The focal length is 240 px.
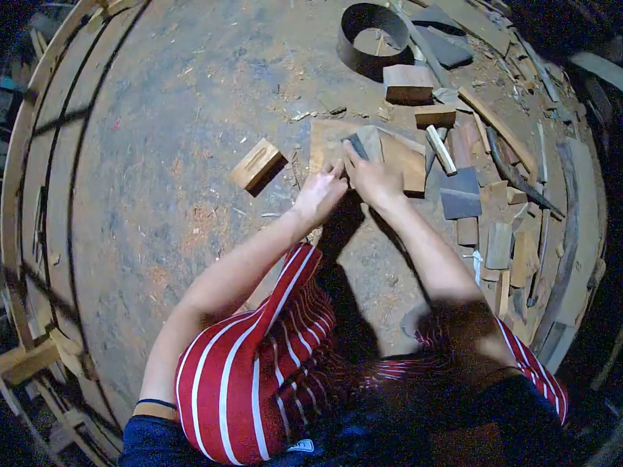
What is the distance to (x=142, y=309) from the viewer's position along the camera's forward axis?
0.581 m

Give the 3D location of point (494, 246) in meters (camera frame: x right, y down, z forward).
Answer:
(0.490, 0.034, 0.504)

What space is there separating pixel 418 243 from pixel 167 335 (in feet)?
1.109

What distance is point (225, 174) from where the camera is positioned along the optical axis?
538mm

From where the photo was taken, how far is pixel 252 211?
54.3cm

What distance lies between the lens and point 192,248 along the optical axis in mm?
556

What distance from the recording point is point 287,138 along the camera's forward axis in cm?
52.2

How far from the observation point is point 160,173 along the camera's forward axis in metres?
0.540

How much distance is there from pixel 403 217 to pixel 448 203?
26.4 cm

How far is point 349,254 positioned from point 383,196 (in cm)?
21.7

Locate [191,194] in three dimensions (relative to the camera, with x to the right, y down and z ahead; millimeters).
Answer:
(-302, -98, 543)

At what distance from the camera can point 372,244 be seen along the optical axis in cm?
53.8

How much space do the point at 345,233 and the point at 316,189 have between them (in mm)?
191

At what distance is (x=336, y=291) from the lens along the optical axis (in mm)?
529

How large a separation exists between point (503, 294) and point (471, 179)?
13.36 inches

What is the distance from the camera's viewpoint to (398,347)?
1.764 ft

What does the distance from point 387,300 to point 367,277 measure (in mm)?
80

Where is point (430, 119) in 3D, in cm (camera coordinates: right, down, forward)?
(27.7, -27.4, 46.9)
